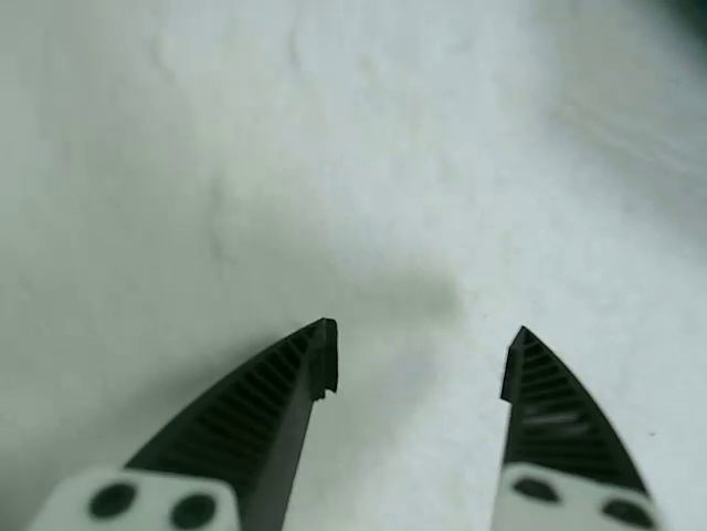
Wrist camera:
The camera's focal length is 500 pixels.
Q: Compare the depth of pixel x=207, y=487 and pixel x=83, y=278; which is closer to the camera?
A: Pixel x=207, y=487 is closer.
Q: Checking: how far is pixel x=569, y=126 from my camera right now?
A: Around 147 millimetres.
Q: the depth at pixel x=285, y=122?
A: I'd say 133 millimetres.
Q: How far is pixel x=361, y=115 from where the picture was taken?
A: Close to 137 millimetres.
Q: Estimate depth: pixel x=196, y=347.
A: Somewhere near 127 millimetres.
